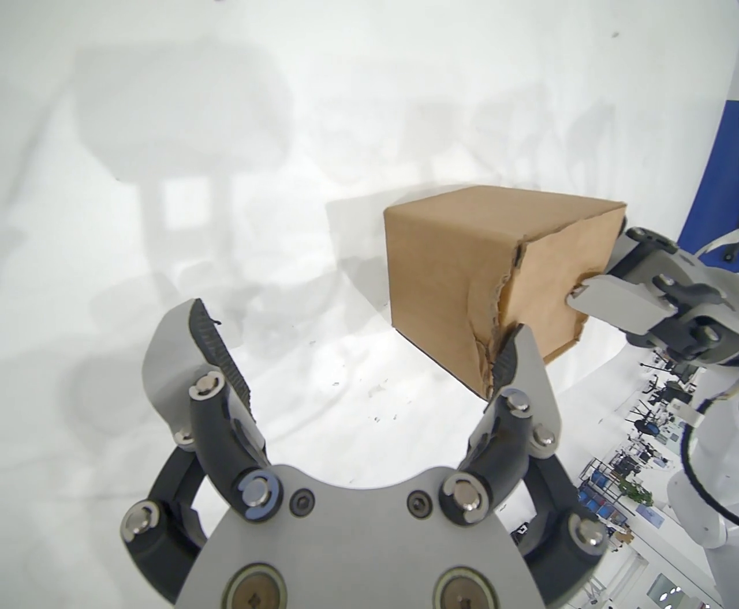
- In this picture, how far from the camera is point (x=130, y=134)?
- Around 8.9 cm
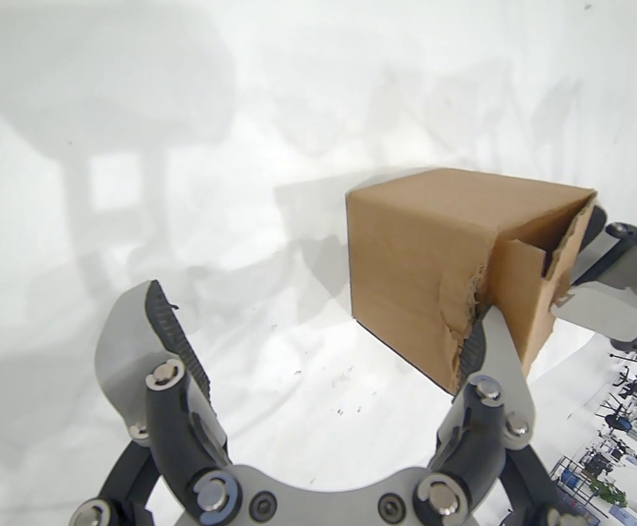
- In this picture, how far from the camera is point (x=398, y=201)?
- Around 13.7 cm
